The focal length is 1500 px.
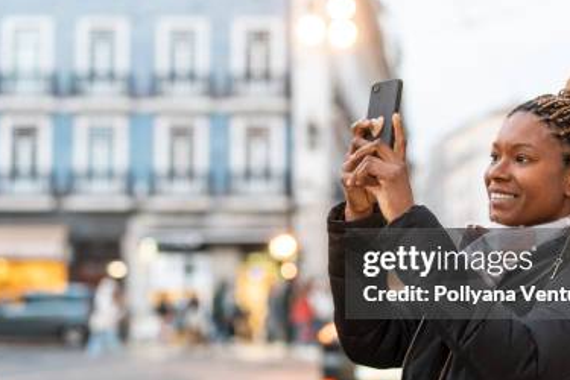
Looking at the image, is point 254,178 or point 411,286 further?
point 254,178

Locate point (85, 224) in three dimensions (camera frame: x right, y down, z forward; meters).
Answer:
(-1.41, 0.24, 10.67)

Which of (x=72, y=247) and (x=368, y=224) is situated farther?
(x=72, y=247)

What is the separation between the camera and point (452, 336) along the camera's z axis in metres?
1.87

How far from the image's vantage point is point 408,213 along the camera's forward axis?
73.3 inches

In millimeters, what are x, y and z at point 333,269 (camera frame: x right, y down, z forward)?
(66, 109, 2056)

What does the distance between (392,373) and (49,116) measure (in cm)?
697

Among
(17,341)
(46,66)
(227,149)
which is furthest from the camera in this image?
(17,341)

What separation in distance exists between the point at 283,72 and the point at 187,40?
441cm

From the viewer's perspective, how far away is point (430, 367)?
2069 mm

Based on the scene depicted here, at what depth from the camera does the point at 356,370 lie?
13.6m

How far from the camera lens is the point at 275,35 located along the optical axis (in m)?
8.17

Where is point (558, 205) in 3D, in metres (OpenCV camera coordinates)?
(0.38, 0.02, 2.09)

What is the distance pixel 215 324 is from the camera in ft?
90.5

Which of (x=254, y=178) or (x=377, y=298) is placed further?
(x=254, y=178)

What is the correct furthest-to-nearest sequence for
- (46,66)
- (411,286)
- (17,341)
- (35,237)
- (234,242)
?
(17,341), (234,242), (35,237), (46,66), (411,286)

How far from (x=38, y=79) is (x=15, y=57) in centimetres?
93

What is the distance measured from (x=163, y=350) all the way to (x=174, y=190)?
61.6 feet

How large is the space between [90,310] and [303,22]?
57.7 feet

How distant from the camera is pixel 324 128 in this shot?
1788 cm

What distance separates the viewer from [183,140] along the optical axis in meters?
9.21

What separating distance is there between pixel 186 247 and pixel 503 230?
9628mm

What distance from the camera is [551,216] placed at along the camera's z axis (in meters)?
2.09
